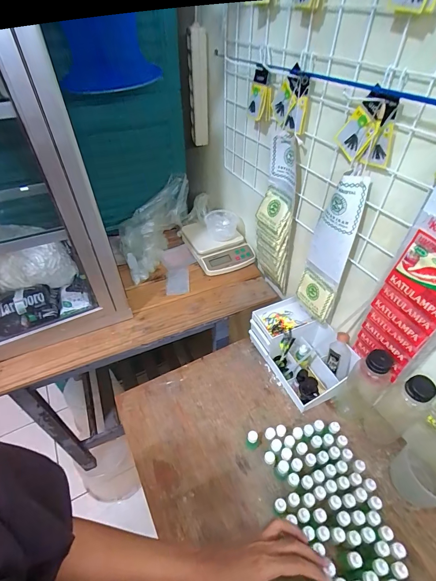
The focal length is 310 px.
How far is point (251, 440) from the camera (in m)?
0.59
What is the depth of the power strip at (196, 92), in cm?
74.3
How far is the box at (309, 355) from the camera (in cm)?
70.8
